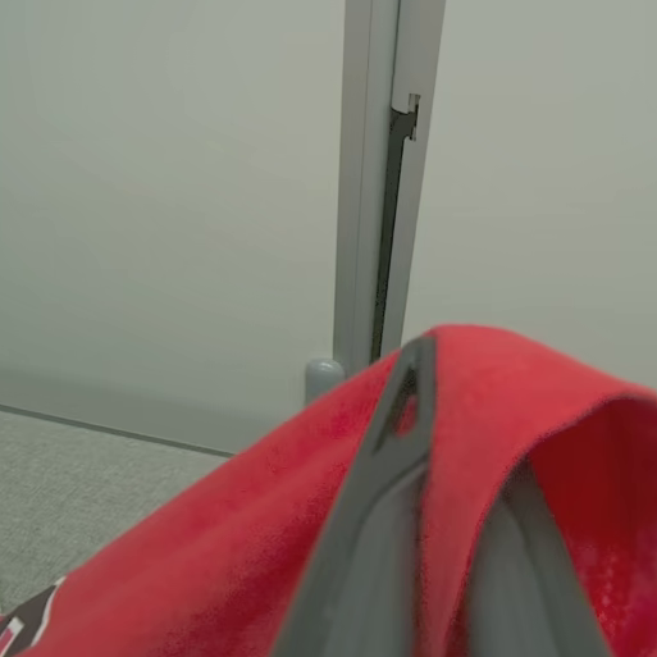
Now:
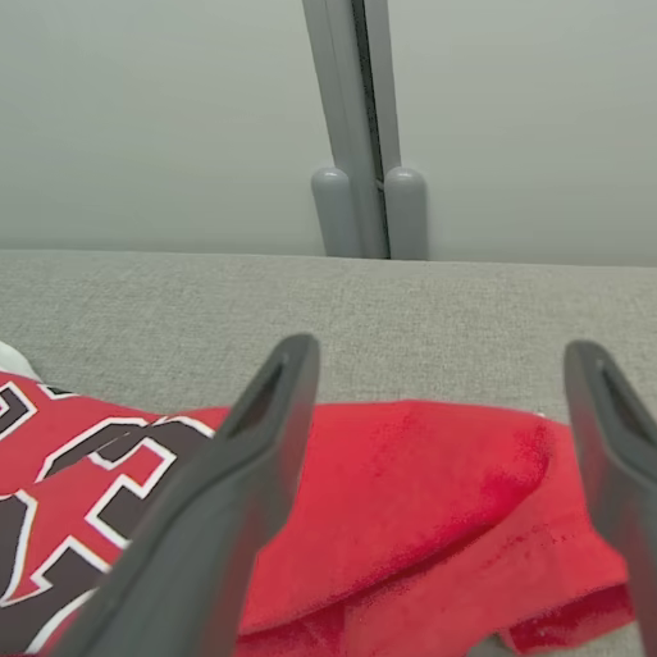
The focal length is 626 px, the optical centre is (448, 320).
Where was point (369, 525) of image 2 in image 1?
out of view
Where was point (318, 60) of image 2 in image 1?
[335, 263]
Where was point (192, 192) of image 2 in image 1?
[180, 355]
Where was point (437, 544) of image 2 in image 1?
out of view
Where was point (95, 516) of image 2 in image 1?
out of view
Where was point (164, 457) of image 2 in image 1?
out of view
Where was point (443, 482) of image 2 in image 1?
out of view
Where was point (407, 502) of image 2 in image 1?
out of view
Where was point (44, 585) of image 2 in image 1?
out of view
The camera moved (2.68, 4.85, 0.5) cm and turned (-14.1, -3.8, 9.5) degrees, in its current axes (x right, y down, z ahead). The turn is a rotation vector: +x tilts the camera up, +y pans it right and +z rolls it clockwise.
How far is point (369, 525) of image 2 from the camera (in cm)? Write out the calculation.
Match in image 1: out of view, so can't triangulate
Estimated depth ≈ 16.8 cm
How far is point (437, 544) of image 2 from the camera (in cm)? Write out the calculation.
Match in image 1: out of view, so can't triangulate
Estimated depth ≈ 15.8 cm
